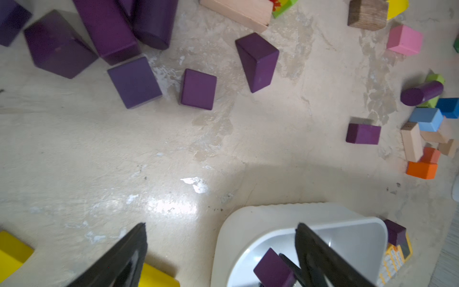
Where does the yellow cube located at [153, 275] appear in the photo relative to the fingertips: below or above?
Below.
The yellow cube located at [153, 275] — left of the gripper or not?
Yes.
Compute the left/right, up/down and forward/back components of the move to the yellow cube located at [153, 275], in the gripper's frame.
7.1 centimetres left, 10.7 centimetres down, 2.7 centimetres forward.
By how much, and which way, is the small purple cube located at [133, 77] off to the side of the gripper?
6.9 centimetres left.
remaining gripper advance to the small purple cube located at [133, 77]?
Approx. 7.1 centimetres.
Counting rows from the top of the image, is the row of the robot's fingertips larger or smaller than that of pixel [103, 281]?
Smaller.
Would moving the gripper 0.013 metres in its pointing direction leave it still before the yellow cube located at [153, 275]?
Yes.
